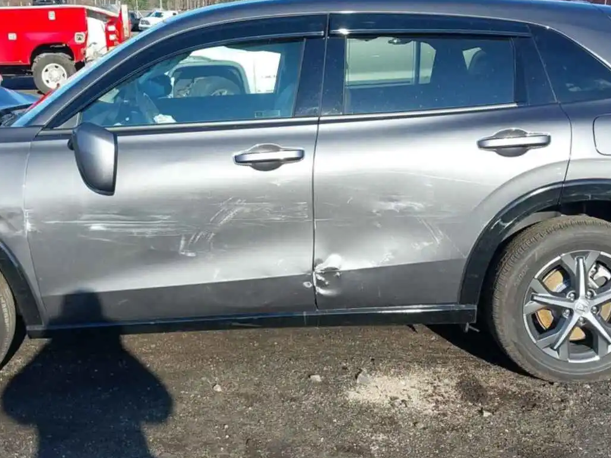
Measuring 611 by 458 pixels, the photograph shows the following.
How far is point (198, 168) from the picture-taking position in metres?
3.71

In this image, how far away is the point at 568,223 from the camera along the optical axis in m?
4.05

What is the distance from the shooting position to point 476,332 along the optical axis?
494 cm

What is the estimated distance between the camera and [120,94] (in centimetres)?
381

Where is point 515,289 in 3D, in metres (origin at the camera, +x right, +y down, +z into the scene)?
(0.97, 0.28, 4.04)

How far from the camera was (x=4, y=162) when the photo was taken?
144 inches

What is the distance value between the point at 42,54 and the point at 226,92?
573 inches

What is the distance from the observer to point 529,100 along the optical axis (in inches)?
157

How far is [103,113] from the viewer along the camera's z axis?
3.80 meters

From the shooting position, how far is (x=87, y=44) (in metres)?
17.1

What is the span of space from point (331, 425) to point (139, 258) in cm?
114

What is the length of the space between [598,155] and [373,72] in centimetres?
108

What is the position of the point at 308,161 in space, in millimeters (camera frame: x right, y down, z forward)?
(9, -298, 3753)

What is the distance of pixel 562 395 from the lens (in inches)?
163

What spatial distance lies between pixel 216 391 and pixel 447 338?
1.42 meters

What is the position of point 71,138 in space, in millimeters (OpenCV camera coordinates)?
(-1047, -407, 3681)

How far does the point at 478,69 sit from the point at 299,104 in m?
0.87

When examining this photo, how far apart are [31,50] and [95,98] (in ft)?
47.7
